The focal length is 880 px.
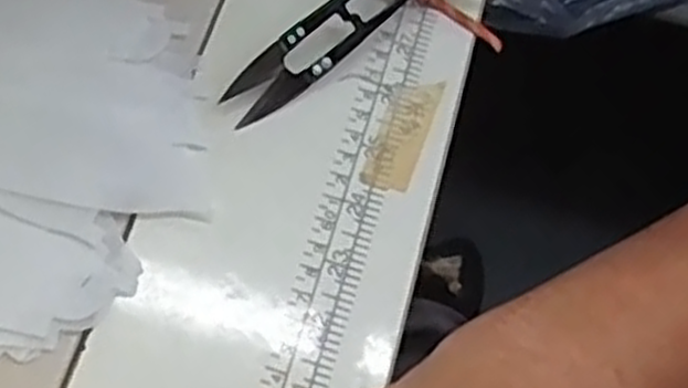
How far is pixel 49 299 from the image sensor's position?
30.9 cm

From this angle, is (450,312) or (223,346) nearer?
(223,346)

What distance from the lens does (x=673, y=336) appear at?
11.87 inches

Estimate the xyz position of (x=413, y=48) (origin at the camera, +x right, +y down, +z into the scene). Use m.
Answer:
(0.029, -0.061, 0.370)

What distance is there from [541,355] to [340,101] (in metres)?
0.129

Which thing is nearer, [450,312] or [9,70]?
[9,70]

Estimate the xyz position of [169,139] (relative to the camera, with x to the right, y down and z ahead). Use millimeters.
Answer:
(-68, -21, 338)

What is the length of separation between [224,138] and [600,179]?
885 millimetres

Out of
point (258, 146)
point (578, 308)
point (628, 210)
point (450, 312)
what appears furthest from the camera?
point (628, 210)

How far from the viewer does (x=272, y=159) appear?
0.344 meters

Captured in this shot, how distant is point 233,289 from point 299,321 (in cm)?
2.7

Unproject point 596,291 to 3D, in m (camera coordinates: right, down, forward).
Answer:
(0.086, 0.033, 0.313)

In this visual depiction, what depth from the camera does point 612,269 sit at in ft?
1.060

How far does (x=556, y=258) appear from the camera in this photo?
49.15 inches

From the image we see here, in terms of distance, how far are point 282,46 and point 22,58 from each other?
103 millimetres

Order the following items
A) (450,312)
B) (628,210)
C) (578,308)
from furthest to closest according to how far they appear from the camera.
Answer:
(628,210) → (450,312) → (578,308)

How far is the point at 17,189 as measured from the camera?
0.320 metres

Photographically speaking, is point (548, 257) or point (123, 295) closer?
point (123, 295)

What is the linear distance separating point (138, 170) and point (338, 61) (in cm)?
9.2

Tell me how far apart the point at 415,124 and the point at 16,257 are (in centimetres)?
16.2

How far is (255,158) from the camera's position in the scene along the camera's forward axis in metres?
0.343

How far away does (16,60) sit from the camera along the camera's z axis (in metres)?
0.337

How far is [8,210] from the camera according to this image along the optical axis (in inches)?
12.51
